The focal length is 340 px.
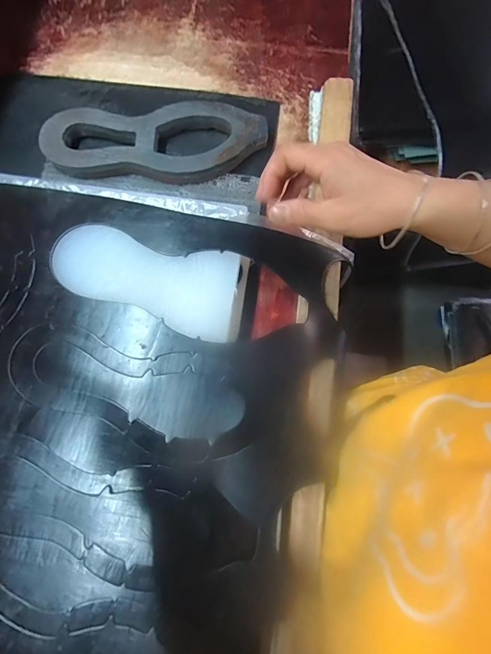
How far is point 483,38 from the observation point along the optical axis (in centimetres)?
72.1

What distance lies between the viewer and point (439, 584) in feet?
0.517

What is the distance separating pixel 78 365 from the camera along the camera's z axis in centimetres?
30.3

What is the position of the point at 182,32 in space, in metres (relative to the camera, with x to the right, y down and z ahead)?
(-0.084, -0.396, 0.459)

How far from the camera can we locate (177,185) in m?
0.396

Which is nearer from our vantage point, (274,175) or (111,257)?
(274,175)

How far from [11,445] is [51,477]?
44 millimetres

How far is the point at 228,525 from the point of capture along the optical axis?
0.902 ft

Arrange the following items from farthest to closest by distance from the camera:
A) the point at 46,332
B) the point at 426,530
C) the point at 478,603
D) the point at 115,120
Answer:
1. the point at 115,120
2. the point at 46,332
3. the point at 426,530
4. the point at 478,603

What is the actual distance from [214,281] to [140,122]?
219 mm

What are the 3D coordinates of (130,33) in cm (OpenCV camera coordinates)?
(-15.4, -39.3, 45.8)

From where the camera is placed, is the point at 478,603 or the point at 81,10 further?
the point at 81,10

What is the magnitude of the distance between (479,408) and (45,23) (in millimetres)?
663

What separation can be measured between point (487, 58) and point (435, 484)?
0.933 metres

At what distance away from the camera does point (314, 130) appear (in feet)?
1.369

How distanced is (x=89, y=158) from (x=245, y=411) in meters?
0.321

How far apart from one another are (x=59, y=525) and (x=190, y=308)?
20.7cm

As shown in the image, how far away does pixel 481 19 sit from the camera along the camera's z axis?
2.383 ft

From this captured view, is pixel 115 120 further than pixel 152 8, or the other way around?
pixel 152 8

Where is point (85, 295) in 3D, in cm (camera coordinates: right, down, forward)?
(-14.8, -2.9, 31.7)

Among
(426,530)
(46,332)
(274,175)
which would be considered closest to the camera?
(426,530)

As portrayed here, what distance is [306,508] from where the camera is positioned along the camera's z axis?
1.017 feet

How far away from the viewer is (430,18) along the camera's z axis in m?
0.746
